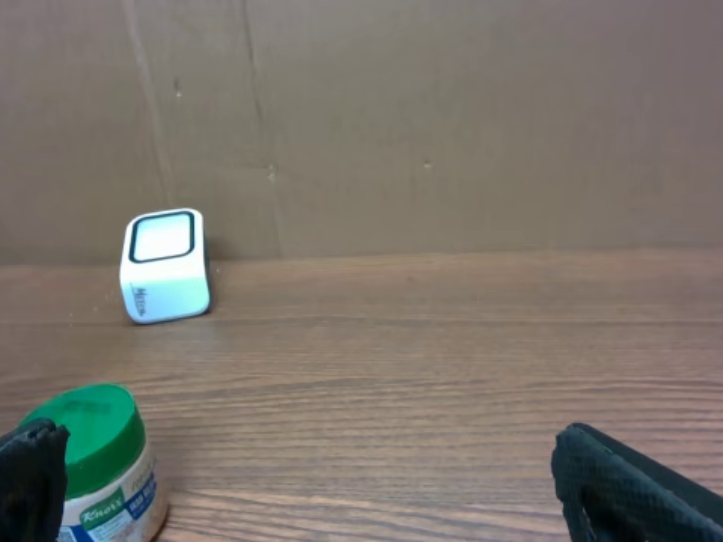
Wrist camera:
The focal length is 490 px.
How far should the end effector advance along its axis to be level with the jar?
10.8 centimeters.
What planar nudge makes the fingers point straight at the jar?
Left 11.1 centimeters, down 15.0 centimeters.
